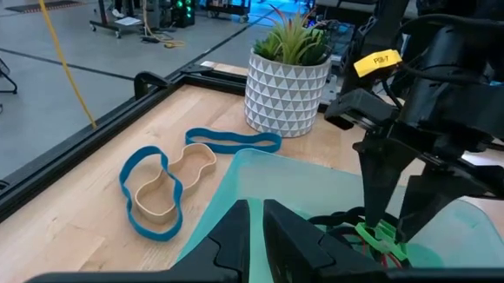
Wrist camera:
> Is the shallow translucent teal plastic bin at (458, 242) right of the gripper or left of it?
The shallow translucent teal plastic bin at (458, 242)? right.
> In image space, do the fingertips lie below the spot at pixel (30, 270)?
No.
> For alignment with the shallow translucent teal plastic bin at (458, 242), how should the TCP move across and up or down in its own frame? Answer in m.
Move 0.227 m to the right and 0.124 m down.
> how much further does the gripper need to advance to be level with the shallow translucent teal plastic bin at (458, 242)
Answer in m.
Around 0.145 m to go.
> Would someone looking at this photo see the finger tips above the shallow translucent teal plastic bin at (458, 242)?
Yes.
